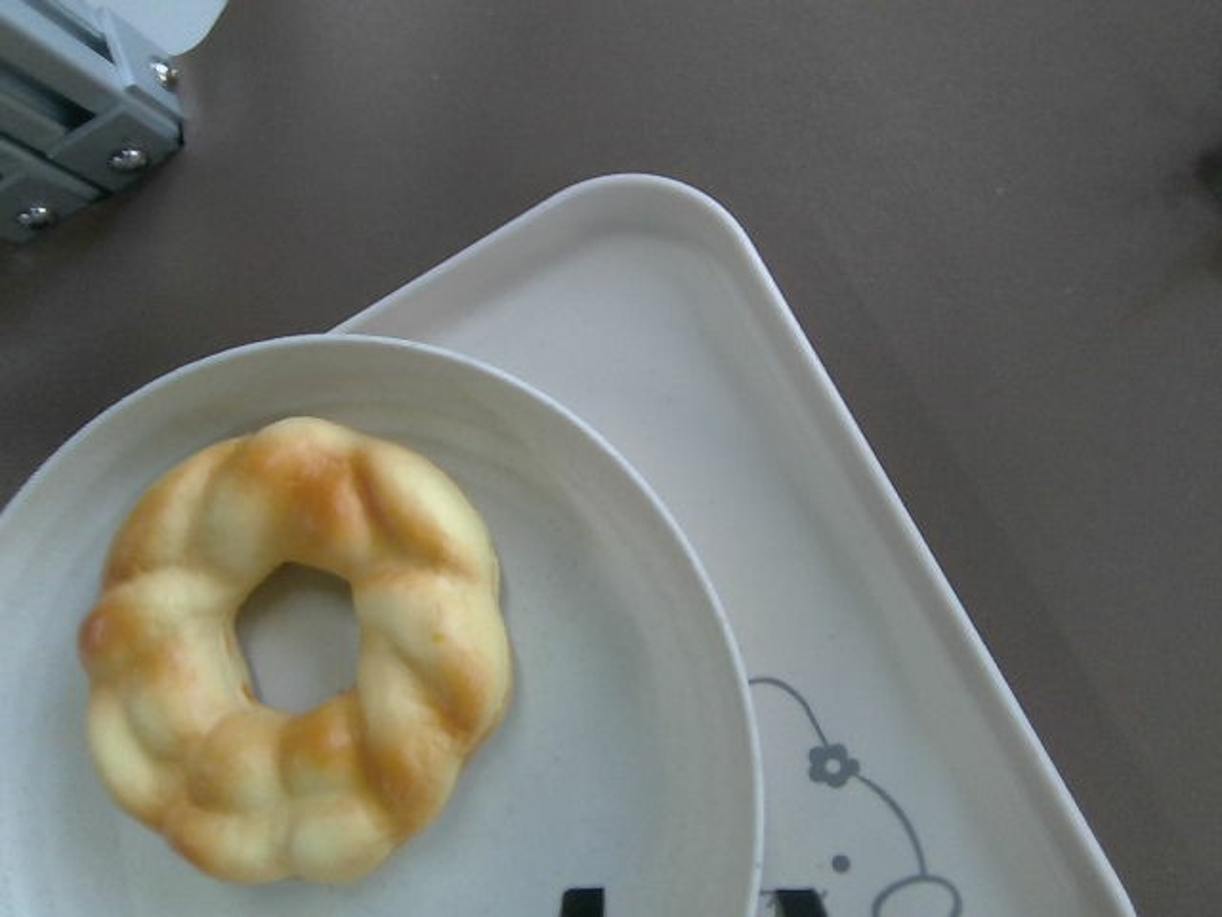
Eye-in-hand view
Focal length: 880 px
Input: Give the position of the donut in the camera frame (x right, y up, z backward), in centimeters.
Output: (-7.0, -6.8, -17.8)
